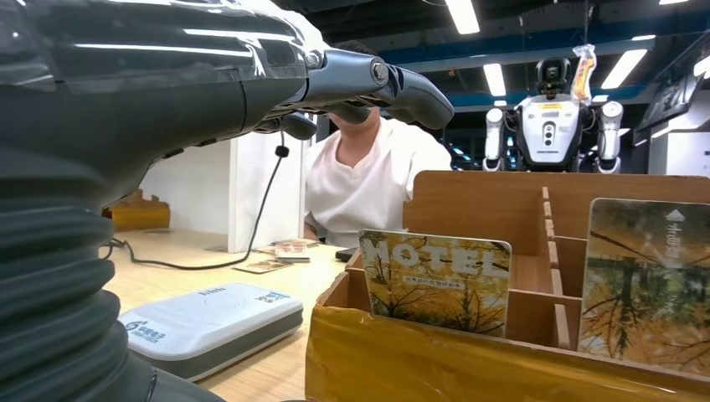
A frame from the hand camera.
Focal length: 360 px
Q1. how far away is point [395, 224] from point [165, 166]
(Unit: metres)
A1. 0.624 m.

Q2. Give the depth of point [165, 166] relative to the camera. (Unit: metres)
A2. 0.943 m.

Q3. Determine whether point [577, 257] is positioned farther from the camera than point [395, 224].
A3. No.

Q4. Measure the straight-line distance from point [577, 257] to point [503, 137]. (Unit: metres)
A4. 1.935 m.

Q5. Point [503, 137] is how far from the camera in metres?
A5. 1.949 m.

